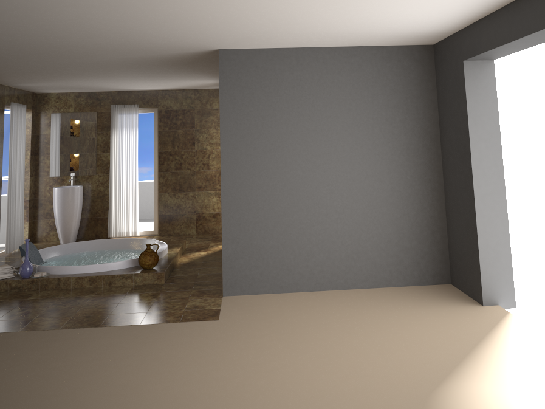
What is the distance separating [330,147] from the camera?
5514 millimetres

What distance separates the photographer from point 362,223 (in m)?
5.61

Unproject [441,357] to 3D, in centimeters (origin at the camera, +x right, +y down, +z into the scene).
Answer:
(116, 101, 394)

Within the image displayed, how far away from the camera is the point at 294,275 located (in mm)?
5637

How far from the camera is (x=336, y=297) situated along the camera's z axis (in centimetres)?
543

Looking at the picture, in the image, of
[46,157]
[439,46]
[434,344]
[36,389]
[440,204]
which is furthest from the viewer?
[46,157]

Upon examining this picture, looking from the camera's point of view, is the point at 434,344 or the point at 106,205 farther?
the point at 106,205

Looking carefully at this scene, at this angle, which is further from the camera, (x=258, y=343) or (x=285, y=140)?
(x=285, y=140)

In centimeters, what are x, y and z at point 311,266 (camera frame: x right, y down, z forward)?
(40, 60, 563)

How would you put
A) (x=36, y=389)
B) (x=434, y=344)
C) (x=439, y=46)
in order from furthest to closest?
(x=439, y=46) > (x=434, y=344) > (x=36, y=389)

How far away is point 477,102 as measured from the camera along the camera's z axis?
478 centimetres

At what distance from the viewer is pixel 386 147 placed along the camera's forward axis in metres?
5.54

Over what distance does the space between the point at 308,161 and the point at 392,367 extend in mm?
2291

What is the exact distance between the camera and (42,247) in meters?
8.74

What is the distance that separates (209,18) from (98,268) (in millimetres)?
3476

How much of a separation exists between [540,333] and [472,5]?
2538mm

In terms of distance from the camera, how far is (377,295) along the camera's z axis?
545 cm

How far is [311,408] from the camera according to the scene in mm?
3332

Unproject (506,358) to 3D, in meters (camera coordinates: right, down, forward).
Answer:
(1.58, 1.01, 3.87)

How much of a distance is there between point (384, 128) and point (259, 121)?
1.33m

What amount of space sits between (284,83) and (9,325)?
332 centimetres

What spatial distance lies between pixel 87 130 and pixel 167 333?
5.54 m

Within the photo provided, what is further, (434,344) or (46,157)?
(46,157)
